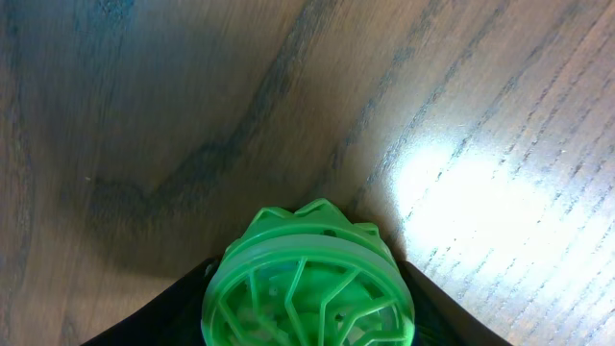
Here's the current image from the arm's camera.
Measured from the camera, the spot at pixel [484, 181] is 8.4 centimetres away.
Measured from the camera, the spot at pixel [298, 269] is 7.2 centimetres away.
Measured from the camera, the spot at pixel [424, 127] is 7.9 centimetres away.
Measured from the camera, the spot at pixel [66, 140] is 8.2 centimetres away.
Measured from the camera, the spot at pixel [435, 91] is 7.6 centimetres away.
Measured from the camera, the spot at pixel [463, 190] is 8.5 centimetres away.
